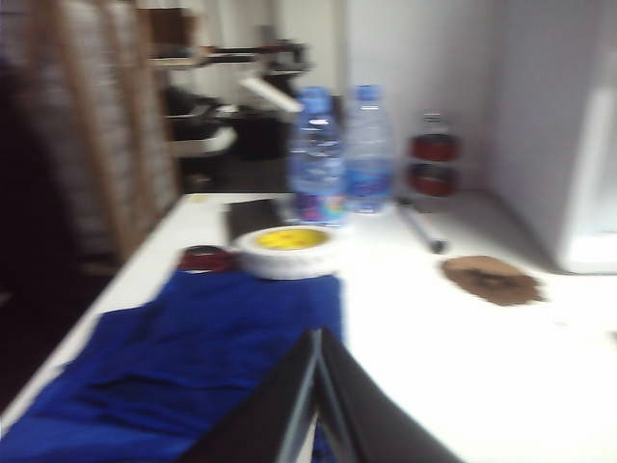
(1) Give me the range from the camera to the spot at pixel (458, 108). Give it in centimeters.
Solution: Somewhere near 62.4 centimeters.
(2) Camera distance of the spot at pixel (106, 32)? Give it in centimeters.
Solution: It's roughly 183.4 centimeters from the lens.
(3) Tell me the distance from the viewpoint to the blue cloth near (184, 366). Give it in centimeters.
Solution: Roughly 32.3 centimeters.
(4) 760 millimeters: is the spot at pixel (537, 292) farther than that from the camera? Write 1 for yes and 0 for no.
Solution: 0
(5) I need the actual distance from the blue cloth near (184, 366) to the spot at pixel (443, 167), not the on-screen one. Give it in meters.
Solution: 0.414 meters or so.
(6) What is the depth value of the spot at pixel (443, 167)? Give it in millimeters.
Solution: I'd estimate 581 millimeters.
